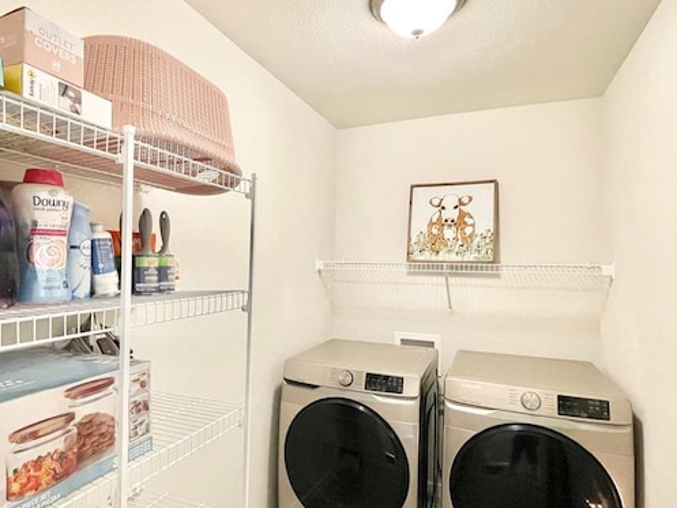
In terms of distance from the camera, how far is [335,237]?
110 inches

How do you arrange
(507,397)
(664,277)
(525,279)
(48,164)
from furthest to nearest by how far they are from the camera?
(525,279) → (507,397) → (664,277) → (48,164)

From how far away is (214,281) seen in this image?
5.14 feet

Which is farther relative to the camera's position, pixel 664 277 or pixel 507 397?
pixel 507 397

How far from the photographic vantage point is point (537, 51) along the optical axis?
180 cm

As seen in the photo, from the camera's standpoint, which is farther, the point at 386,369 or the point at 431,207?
the point at 431,207

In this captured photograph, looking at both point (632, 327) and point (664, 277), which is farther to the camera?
point (632, 327)

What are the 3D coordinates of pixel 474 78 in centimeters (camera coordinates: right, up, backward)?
(65, 84, -205)

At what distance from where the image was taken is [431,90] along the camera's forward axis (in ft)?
7.18

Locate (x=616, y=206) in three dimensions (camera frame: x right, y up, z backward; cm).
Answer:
(125, 21, -196)

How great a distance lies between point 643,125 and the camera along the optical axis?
1618 millimetres

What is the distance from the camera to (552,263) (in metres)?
2.34

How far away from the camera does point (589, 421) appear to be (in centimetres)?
158

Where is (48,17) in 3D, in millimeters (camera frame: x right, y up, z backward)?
(-722, 588, -984)

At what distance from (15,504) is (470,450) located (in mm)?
1532

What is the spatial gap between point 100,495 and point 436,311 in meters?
1.95

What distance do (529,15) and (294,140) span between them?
1169 millimetres

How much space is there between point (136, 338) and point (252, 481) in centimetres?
104

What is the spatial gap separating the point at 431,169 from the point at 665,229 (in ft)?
4.44

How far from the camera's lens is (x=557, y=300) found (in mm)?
2322

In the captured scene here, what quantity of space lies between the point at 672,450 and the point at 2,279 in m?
1.79

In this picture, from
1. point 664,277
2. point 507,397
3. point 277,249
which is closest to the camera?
point 664,277

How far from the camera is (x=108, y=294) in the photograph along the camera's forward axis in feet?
2.84
